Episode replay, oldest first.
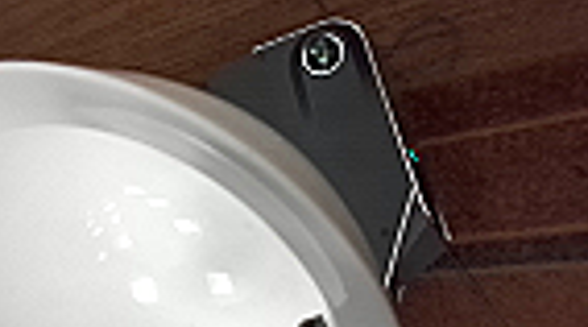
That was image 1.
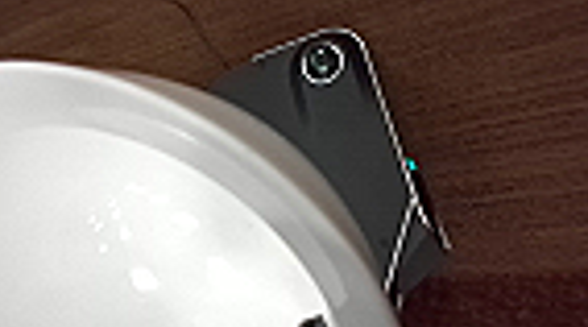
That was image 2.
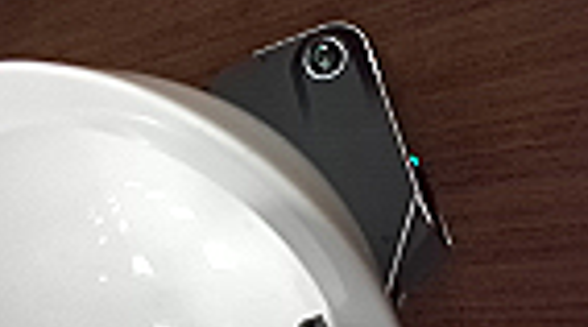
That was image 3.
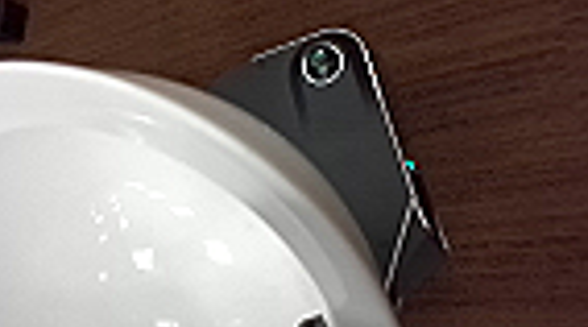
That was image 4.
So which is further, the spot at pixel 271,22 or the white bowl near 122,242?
the spot at pixel 271,22
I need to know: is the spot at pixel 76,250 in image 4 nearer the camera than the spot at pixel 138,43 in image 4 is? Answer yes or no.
yes
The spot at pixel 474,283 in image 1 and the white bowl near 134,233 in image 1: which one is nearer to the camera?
the white bowl near 134,233 in image 1
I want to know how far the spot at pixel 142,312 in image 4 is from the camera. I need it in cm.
approx. 17.0 centimetres
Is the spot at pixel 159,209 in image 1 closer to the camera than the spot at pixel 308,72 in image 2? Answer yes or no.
yes
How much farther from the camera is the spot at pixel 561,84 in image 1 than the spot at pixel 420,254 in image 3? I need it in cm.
18.6 centimetres
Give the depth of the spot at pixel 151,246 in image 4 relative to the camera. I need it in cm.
approx. 16.5 centimetres
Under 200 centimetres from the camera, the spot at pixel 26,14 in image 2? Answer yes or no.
yes
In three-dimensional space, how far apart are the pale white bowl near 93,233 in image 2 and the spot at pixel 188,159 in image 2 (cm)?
approx. 6.9 centimetres
